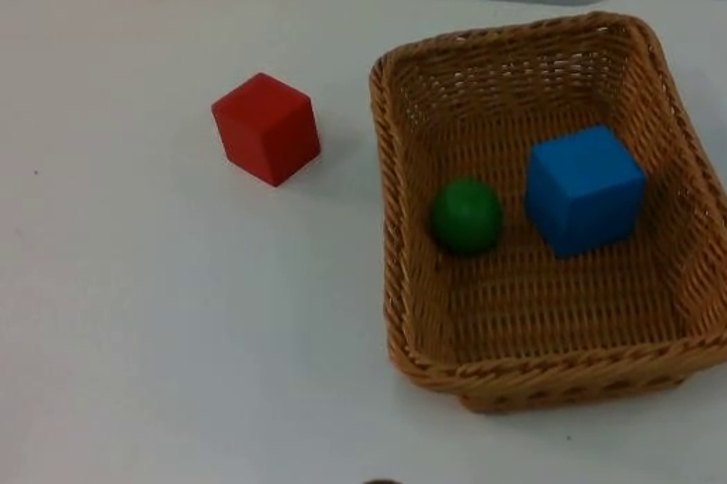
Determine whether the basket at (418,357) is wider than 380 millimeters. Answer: No
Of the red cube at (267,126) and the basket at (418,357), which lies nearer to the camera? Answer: basket
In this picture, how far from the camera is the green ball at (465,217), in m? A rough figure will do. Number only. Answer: 0.49
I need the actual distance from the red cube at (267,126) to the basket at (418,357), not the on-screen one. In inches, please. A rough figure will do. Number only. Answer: 9
